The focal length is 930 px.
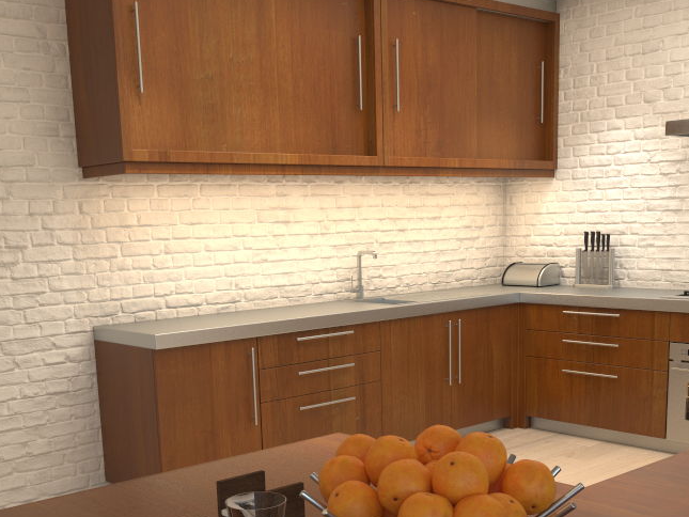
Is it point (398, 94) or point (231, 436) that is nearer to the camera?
point (231, 436)

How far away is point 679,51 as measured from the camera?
5946 mm

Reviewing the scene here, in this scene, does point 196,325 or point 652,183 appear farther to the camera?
point 652,183

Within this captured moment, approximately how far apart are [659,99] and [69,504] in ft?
17.2

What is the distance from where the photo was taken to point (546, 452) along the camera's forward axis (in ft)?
18.1

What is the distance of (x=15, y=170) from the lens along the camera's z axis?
4.53 meters

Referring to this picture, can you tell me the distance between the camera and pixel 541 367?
6036 mm

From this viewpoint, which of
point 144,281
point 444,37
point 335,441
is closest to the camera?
point 335,441

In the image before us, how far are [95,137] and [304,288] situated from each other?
166 cm

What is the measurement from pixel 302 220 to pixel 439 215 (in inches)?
47.6

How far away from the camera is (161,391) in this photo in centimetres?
437

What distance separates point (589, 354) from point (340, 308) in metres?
1.62

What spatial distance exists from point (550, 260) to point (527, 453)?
1.69 metres

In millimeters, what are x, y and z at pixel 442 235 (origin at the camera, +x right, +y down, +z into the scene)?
(678, -149, 6537)

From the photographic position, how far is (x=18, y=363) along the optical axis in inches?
178

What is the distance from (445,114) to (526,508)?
16.1ft

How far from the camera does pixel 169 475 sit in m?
1.84

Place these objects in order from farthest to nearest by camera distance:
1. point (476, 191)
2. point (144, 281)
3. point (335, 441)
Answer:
1. point (476, 191)
2. point (144, 281)
3. point (335, 441)

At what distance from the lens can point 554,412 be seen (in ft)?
19.6

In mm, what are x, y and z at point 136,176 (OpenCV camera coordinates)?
(-1083, -415, 4960)

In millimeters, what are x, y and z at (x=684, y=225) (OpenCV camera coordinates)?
(2119, -193, 5931)

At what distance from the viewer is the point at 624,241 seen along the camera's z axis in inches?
246

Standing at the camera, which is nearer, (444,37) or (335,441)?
(335,441)
